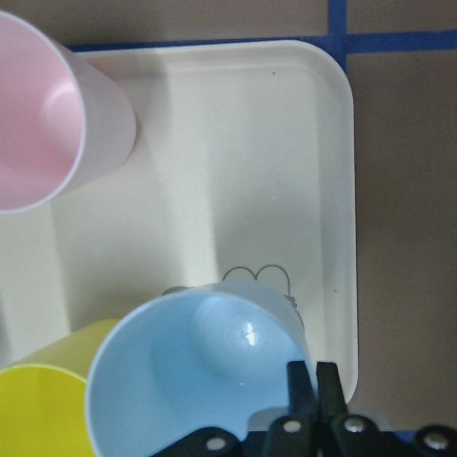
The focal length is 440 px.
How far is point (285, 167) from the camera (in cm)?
25.2
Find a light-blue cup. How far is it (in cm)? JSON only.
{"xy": [187, 381], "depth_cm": 19.7}
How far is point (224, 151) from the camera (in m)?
0.252
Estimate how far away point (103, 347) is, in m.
0.150
